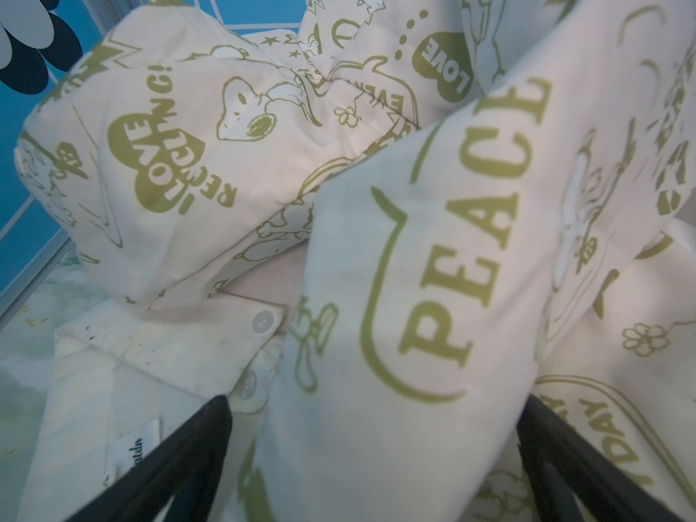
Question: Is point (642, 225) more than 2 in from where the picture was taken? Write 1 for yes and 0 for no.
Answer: 1

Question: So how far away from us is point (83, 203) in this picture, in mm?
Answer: 124 mm

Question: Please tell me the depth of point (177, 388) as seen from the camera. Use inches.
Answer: 6.2 in

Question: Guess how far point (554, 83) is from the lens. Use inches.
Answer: 2.0 in

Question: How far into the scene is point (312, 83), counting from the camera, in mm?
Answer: 156 mm

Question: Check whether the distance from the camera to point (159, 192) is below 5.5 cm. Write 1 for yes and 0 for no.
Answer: 0

